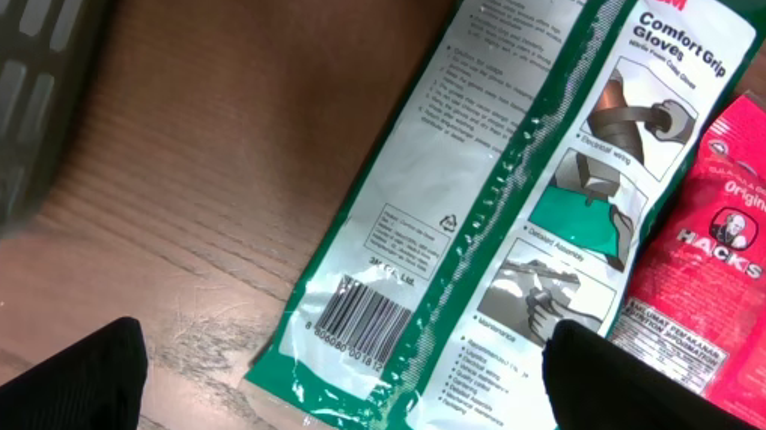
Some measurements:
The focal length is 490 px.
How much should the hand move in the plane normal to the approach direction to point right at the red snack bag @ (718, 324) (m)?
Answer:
To line the gripper up with the red snack bag @ (718, 324) in its own frame, it should move 0.16 metres to the right and 0.08 metres down.
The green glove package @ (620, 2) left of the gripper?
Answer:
Nope
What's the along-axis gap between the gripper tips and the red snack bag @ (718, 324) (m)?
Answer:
Close to 0.09 metres.
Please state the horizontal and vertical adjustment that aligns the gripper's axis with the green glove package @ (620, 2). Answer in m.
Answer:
Aligning the claw with the green glove package @ (620, 2) in the end effector's frame takes 0.13 metres to the right and 0.04 metres up.
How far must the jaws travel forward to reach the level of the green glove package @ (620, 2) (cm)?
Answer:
17 centimetres more.
